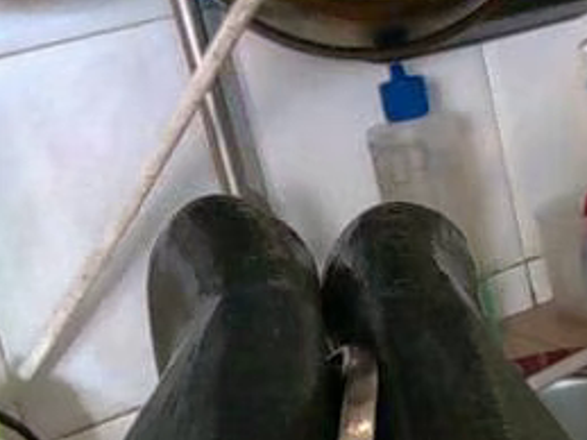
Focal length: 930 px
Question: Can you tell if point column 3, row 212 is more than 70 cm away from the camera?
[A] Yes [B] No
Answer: B

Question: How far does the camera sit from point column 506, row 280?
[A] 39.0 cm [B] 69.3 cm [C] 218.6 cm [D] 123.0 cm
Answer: B

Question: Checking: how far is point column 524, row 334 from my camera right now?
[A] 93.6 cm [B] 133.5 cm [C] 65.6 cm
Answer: C

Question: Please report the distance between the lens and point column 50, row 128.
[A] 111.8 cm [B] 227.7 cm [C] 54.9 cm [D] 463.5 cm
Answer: C

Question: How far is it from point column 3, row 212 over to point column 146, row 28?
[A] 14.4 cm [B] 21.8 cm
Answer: A

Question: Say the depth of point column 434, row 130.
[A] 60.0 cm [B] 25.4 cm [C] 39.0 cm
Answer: A

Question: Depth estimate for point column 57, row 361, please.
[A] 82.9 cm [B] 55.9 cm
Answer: B

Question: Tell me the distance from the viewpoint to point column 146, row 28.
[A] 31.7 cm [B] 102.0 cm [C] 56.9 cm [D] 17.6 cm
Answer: C

